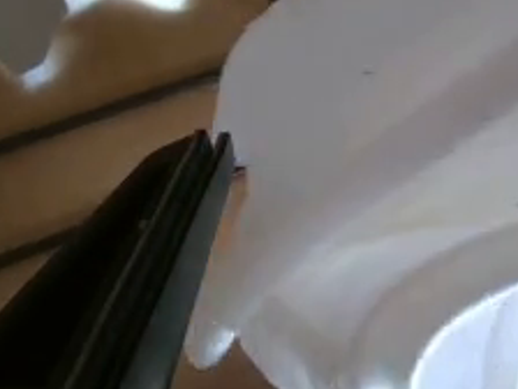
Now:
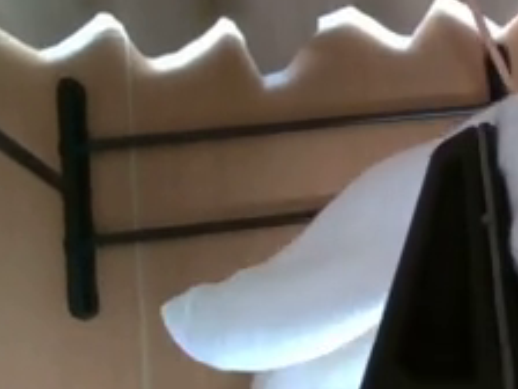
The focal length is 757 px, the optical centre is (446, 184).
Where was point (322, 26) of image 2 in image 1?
[74, 5]
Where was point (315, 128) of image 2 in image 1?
[98, 119]
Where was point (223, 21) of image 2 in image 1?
out of view
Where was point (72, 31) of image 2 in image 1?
out of view
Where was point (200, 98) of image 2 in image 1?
out of view
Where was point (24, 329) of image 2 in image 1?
out of view
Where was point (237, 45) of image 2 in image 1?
out of view
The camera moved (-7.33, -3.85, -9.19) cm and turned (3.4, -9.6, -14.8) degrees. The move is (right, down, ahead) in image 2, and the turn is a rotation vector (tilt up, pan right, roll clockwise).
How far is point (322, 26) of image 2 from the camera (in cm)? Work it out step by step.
In image 1: (74, 5)
Lens distortion: small
Without the rotation = (74, 5) rotated by (-3.4, 9.6, 14.8) degrees = (271, -6)
Parallax in x = 271 − 322 = -51 px
Pixels from centre = 271 − 446 = -175 px
Depth = (focal length × move right − pixels from centre × move ahead) / parallax = (757 × (-7.33) − (-175) × (-9.19)) / (-51) = (-5548.81 − 1608.25) / (-51) = -7157.06 / (-51) = 140.3 cm
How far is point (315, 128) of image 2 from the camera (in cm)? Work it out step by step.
In image 1: (98, 119)
Lens distortion: small
Without the rotation = (98, 119) rotated by (-3.4, 9.6, 14.8) degrees = (262, 101)
Parallax in x = 262 − 315 = -53 px
Pixels from centre = 262 − 446 = -184 px
Depth = (focal length × move right − pixels from centre × move ahead) / parallax = (757 × (-7.33) − (-184) × (-9.19)) / (-53) = (-5548.81 − 1690.96) / (-53) = -7239.77 / (-53) = 136.6 cm
